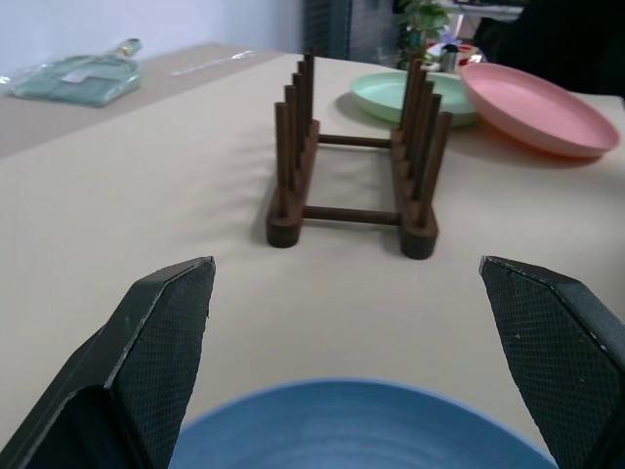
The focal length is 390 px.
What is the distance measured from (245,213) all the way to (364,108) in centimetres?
27.8

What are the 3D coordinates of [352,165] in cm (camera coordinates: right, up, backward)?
(4.0, 7.3, -37.9)

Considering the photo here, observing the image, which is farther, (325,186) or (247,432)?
(325,186)

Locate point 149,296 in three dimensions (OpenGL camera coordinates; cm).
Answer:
(-3.0, -1.1, -7.1)

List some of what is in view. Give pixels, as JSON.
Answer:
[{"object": "green plate", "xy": [391, 96]}]

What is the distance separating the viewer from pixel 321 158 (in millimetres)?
387

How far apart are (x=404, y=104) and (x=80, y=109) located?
43.2 centimetres

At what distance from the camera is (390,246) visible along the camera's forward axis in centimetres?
27.0

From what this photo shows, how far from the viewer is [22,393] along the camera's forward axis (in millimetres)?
174

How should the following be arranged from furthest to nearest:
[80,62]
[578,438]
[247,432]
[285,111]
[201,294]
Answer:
[80,62] > [285,111] > [247,432] > [201,294] > [578,438]

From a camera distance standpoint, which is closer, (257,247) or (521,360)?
(521,360)

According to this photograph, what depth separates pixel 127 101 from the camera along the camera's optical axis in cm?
53.9

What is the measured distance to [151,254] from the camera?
0.261 m

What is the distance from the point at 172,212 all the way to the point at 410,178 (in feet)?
0.653

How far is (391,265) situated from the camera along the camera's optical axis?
253mm

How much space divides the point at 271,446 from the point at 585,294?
124 millimetres

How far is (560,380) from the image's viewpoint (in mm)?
71

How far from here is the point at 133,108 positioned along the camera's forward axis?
0.516 metres
